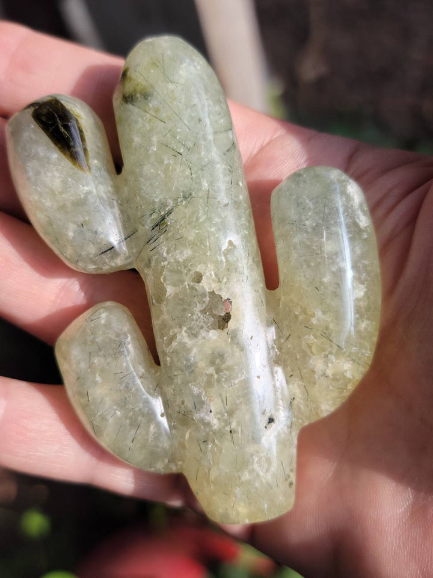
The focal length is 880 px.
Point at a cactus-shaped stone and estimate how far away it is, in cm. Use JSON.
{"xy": [199, 283], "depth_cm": 15.5}
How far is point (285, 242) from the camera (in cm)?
15.7
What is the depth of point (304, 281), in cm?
15.5
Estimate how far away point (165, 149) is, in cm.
15.6
